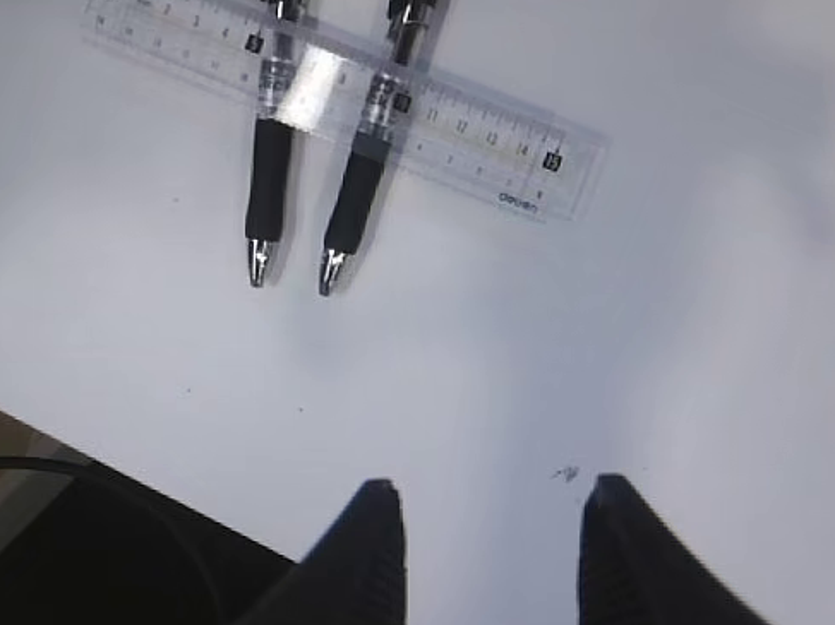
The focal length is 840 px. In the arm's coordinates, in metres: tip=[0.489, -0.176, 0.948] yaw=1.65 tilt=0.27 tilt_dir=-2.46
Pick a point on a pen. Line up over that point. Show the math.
Pen: pixel (414, 11)
Where the gripper would land: (551, 304)
Offset right in the picture ≈ -0.043 m
Offset up in the picture ≈ 0.091 m
Picture right, in the arm's axes = (cos(yaw), sin(yaw)) = (cos(1.65), sin(1.65)) = (-0.079, 0.997)
Picture up, in the arm's axes = (-sin(yaw), cos(yaw)) = (-0.997, -0.079)
Move = offset right · picture right + offset up · picture up = -0.043 · (-0.079, 0.997) + 0.091 · (-0.997, -0.079) = (-0.087, -0.050) m
Goal = tip + move = (0.489, -0.176) + (-0.087, -0.050) = (0.402, -0.226) m
Distance to move = √((-0.087)² + (-0.050)²) = 0.100 m
Lined up already (within 0.02 m)? 0.100 ≥ 0.02, so no
